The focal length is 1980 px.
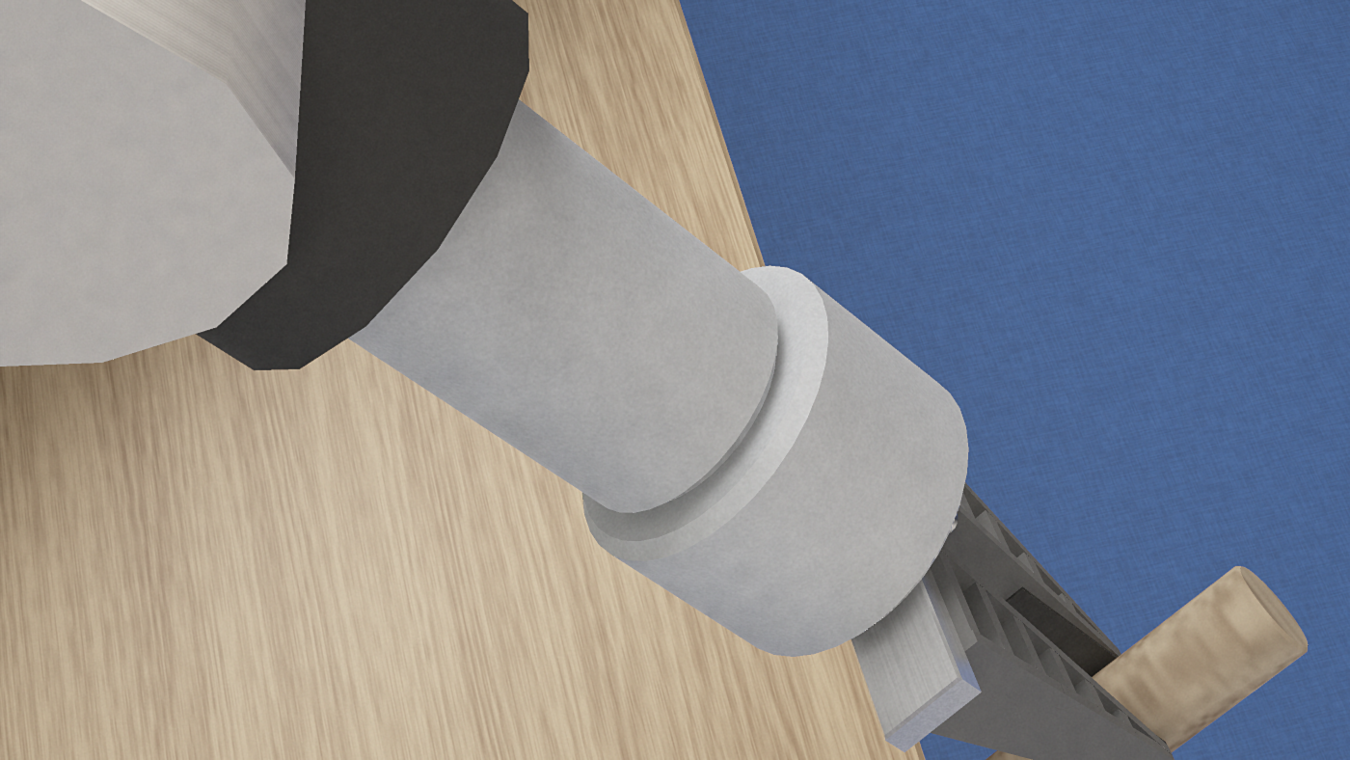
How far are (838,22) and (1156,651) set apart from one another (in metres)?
1.187

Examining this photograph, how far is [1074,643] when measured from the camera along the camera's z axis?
16.00 inches

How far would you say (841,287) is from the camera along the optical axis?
4.659 ft

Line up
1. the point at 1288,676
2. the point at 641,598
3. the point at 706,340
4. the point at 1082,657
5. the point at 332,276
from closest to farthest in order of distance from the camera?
the point at 332,276 → the point at 706,340 → the point at 1082,657 → the point at 641,598 → the point at 1288,676

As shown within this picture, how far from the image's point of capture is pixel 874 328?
140.4 cm

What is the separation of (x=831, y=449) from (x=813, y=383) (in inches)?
0.44

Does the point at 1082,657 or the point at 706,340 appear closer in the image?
the point at 706,340

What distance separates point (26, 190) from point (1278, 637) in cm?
25.3

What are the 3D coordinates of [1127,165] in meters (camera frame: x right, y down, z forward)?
(0.337, -0.160, 1.472)

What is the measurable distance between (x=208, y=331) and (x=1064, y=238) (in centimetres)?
120.9

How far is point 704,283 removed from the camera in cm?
31.5

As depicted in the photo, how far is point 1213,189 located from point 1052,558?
331mm

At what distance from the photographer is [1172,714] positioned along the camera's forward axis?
1.290 feet

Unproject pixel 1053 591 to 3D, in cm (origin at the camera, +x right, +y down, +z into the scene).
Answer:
(7.7, 4.3, 40.2)

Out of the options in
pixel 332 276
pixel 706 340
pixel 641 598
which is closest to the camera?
pixel 332 276

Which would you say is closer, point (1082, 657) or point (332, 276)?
point (332, 276)

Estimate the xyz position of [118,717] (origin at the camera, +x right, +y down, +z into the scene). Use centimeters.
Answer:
(-14.7, 8.9, 52.1)

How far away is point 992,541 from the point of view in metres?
0.387

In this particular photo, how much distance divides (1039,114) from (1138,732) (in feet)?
3.803

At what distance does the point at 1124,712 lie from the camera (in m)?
0.384

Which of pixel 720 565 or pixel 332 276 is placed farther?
pixel 720 565

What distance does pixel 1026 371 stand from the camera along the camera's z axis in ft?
4.554

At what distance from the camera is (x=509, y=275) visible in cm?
29.2
